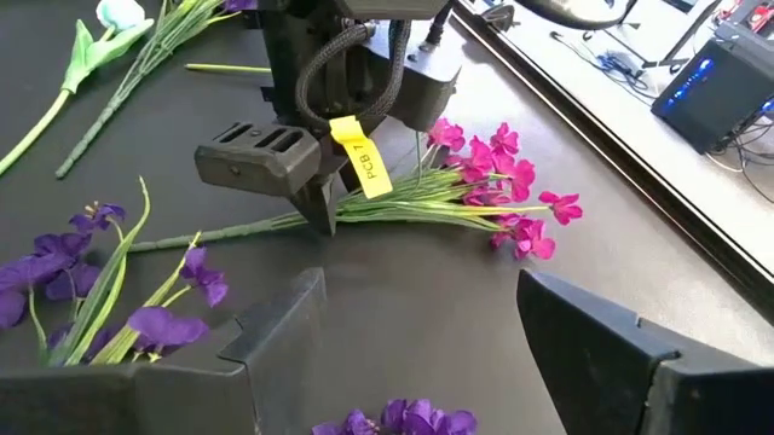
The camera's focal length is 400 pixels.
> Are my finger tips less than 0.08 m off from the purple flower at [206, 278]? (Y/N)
N.
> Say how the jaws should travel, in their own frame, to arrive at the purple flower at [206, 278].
0.110 m left; 0.047 m down; 0.087 m forward.
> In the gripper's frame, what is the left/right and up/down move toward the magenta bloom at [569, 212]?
0.123 m right; 0.045 m down.
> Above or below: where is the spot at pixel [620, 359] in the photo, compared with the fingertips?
Below.
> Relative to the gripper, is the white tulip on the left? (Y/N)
Y.
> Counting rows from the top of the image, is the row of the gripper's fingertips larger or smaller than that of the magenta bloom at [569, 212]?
Larger.
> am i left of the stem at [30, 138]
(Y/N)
N.
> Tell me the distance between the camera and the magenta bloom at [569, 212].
0.300 m.
